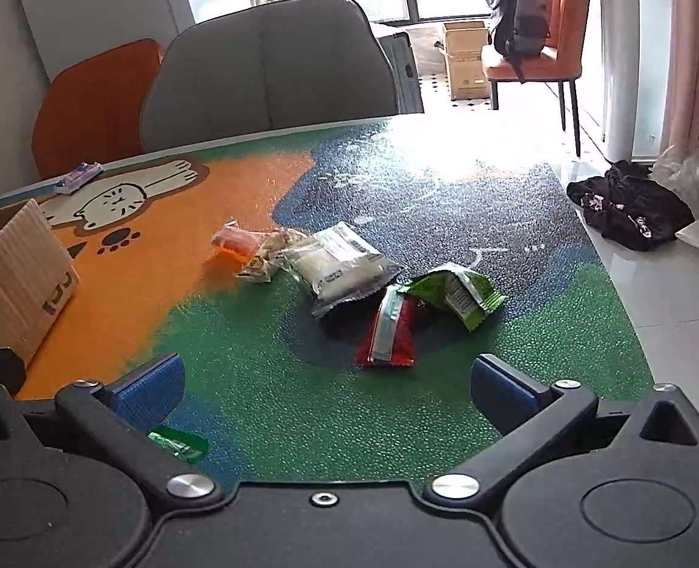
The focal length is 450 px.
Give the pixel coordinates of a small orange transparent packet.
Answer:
(236,242)

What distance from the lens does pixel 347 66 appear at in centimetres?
67.8

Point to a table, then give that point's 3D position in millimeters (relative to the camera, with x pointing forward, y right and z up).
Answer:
[433, 188], at (416, 79, 89)

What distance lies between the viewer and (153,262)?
1.327ft

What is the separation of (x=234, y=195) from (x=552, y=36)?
179.5cm

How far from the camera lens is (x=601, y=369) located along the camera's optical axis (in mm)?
237

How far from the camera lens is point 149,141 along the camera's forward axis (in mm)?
746

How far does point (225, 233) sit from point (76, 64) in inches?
38.67

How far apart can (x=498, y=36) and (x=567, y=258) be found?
5.635 feet

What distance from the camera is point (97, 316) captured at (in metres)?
0.357

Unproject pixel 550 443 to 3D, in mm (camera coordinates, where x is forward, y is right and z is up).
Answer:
(71, 36, -29)

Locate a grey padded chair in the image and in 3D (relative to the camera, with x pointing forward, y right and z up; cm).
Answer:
(272,73), at (74.6, -13.7, 37.9)

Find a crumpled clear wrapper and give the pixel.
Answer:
[269,257]

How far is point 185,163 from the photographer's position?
1.900 ft

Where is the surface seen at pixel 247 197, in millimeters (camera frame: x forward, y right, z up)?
(468, -108, 92)

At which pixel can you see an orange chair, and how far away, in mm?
[94, 103], 937 mm

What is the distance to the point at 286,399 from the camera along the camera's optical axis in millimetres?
266

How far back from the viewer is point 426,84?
2767 millimetres

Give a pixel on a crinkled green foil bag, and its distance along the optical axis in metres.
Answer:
(457,294), 0.275 metres

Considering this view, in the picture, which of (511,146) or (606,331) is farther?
(511,146)

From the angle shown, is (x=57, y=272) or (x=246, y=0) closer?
(x=57, y=272)

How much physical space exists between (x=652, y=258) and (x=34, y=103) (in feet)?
6.664

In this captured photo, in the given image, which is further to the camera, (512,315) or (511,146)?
(511,146)
